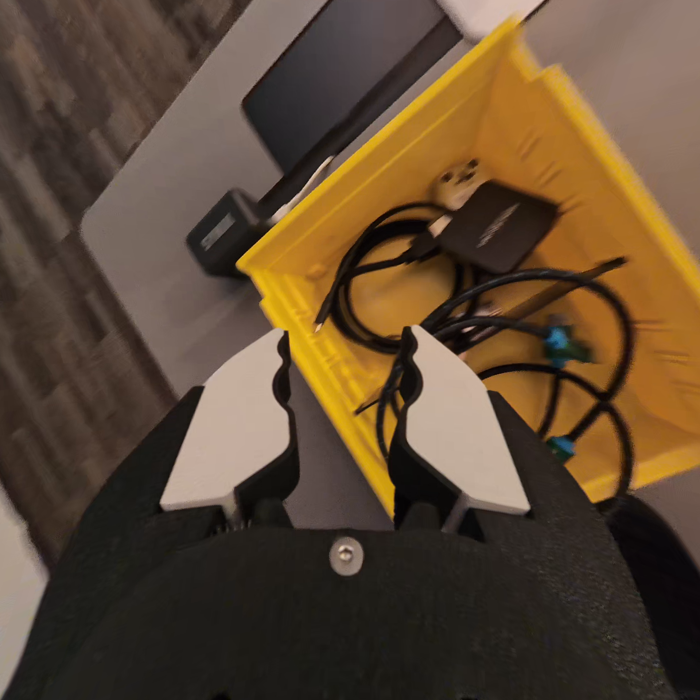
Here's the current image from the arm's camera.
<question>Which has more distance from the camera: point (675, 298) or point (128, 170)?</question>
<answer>Point (128, 170).</answer>
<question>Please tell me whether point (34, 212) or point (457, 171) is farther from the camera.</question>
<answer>Point (34, 212).</answer>
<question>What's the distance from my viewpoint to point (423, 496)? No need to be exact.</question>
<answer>Roughly 7 centimetres.</answer>
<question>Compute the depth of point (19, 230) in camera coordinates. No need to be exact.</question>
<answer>Roughly 149 centimetres.</answer>
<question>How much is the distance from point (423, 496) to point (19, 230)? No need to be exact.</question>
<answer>Roughly 231 centimetres.</answer>
